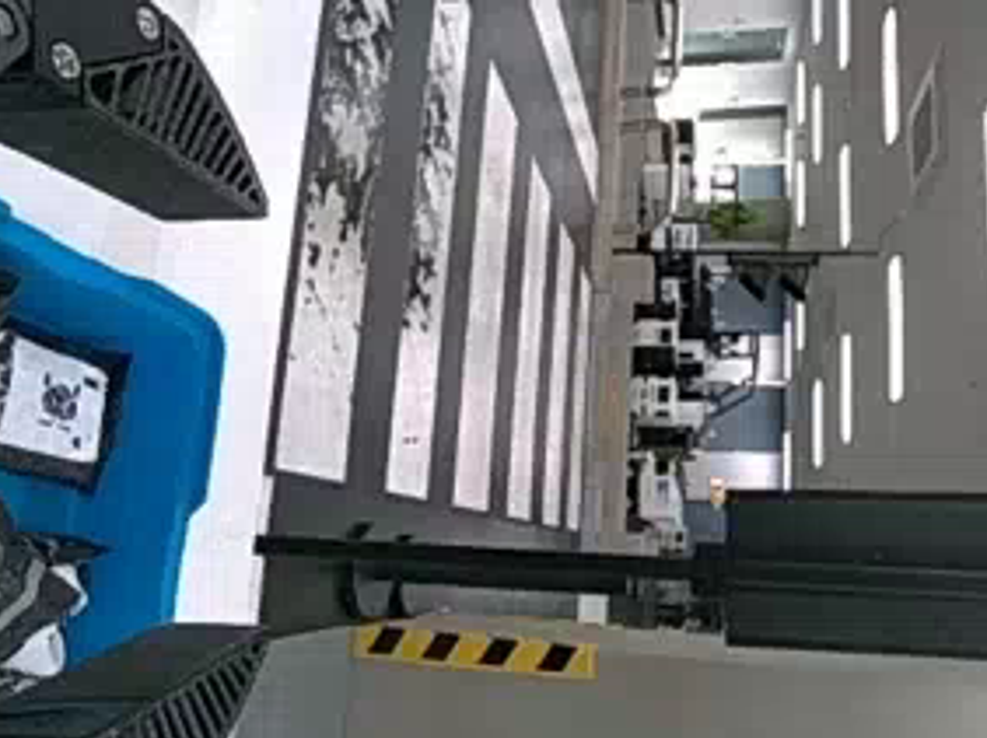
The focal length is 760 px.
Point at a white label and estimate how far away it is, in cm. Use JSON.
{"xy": [57, 386], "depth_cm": 41.1}
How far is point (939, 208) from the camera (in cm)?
553.7
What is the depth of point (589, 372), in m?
7.002
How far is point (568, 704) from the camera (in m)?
2.290
